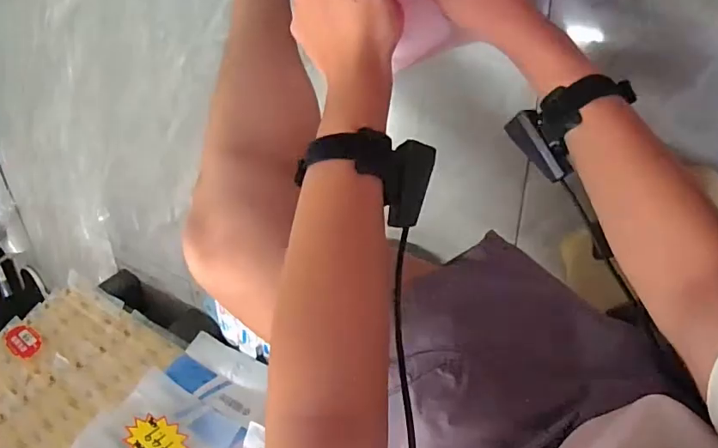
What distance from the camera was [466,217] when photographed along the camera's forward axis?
30.86 inches

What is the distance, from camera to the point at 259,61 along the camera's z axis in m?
0.58

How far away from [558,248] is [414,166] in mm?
414

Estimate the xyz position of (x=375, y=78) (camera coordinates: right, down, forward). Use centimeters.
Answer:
(1.1, -11.1, 39.7)

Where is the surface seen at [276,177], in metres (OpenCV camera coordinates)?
(-0.077, -0.042, 0.482)

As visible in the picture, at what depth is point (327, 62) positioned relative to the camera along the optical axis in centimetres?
40.3

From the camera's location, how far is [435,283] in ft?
1.59

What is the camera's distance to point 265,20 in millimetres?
603

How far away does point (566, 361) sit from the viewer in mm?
422

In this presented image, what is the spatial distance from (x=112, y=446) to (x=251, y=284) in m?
0.63

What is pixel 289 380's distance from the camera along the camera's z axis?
1.023 feet

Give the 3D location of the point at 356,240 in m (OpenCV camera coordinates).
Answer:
(-0.002, 0.011, 0.346)

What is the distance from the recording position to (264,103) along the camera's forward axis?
537 mm

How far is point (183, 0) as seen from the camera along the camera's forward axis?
0.89m
